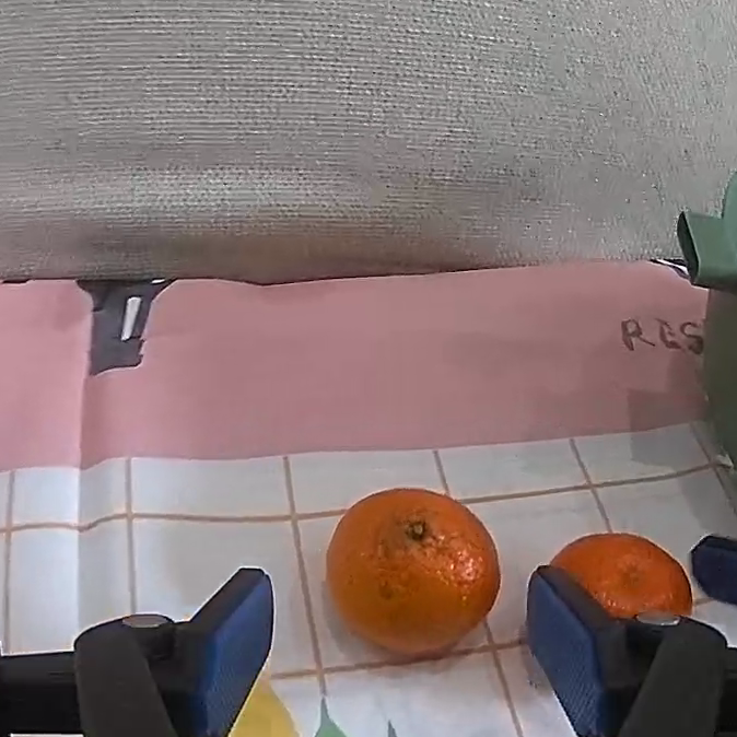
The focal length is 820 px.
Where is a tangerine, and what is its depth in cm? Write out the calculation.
Pixel: (414, 576)
Edge pixels: (326, 572), (499, 572)
Size in the image = 499 - 326 = 173 px
True size ≈ 4.5 cm
Depth = focal length · true size / size in the image = 820 · 4.5 / 173 = 21.3 cm
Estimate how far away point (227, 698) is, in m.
0.11
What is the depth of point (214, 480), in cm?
24.3
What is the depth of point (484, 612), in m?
0.21
